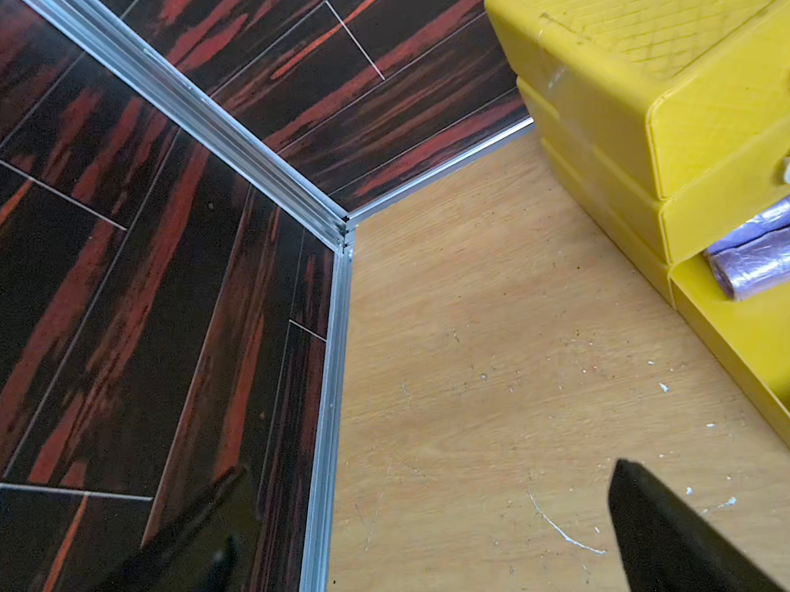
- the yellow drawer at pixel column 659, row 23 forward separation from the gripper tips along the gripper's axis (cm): 17
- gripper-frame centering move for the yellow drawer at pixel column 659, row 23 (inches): 5 right and 4 up
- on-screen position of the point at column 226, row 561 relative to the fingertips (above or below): below
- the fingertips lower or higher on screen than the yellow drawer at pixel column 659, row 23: lower
